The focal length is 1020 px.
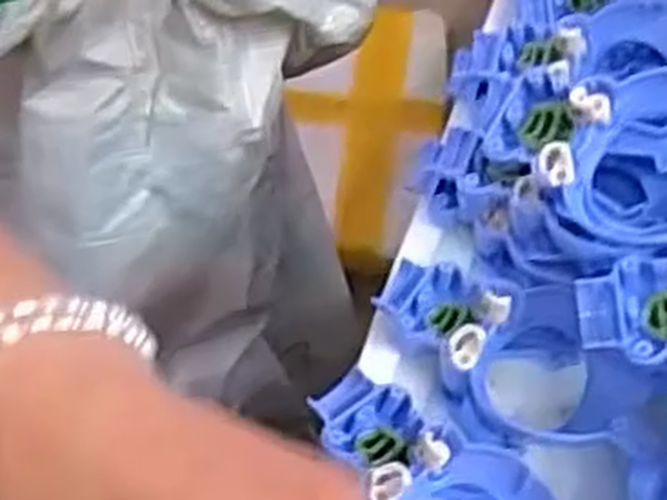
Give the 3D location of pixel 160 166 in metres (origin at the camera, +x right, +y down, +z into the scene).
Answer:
(-0.107, -0.052, 0.624)

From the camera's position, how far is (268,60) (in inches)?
25.02

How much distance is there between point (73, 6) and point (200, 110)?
0.114 m

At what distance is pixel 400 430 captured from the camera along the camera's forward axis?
13.52 inches

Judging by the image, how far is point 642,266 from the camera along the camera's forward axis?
0.345 meters

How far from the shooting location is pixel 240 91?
60.1cm

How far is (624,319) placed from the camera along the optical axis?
0.345m

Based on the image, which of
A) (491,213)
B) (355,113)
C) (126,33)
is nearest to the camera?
(491,213)

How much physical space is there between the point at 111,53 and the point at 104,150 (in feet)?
0.199

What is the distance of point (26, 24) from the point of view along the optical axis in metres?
0.525

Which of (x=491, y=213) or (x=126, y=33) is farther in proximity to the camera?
(x=126, y=33)

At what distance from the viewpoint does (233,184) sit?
2.095 feet

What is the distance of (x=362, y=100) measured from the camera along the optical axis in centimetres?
133.6

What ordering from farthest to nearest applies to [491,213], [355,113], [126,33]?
[355,113]
[126,33]
[491,213]

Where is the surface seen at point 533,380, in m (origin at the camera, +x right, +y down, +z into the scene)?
(0.073, 0.049, 0.394)

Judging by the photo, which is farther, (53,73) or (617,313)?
(53,73)

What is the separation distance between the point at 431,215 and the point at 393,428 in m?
0.099

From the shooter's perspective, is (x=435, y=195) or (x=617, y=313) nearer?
(x=617, y=313)

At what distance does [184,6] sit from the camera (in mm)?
568

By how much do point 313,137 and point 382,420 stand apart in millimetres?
985

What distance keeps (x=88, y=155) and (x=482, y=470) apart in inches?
13.47

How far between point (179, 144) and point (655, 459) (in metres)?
0.361

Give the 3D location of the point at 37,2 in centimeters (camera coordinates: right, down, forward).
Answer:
(-15.3, -12.8, 51.6)
